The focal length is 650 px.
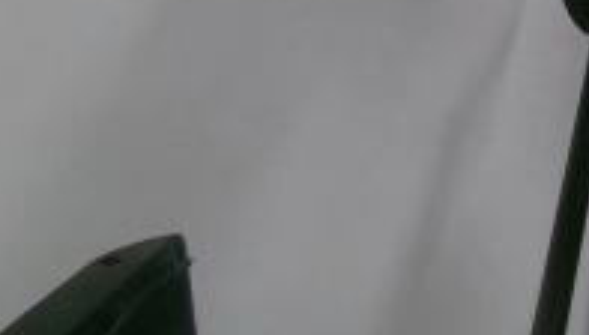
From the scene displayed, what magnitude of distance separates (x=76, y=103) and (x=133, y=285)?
170 millimetres

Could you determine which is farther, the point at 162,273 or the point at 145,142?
the point at 145,142

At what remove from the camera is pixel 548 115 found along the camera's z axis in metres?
0.198

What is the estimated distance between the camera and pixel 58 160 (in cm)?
22.9

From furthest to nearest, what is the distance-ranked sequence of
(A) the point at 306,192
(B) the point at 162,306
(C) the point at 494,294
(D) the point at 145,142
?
1. (D) the point at 145,142
2. (A) the point at 306,192
3. (C) the point at 494,294
4. (B) the point at 162,306

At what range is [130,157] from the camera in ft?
0.736

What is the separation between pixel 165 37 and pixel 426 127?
10.1 cm

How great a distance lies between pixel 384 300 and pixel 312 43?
0.319 ft

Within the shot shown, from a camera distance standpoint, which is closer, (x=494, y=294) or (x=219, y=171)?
(x=494, y=294)

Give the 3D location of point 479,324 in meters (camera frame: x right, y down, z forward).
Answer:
(0.051, 0.043, 0.171)

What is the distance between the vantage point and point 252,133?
21.9 cm

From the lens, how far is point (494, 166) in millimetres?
194

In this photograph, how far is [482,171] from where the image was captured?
0.634 ft

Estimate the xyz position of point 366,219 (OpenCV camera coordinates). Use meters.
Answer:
(0.022, 0.016, 0.194)

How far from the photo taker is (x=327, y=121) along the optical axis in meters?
0.215

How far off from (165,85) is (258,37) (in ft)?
0.117

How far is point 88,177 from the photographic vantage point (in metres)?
0.223

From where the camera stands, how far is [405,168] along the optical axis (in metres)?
0.200

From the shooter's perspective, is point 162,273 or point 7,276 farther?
point 7,276

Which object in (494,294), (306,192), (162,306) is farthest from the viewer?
(306,192)

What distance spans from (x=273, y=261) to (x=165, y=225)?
3.7 cm

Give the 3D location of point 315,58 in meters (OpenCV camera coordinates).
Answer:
(0.008, -0.037, 0.229)
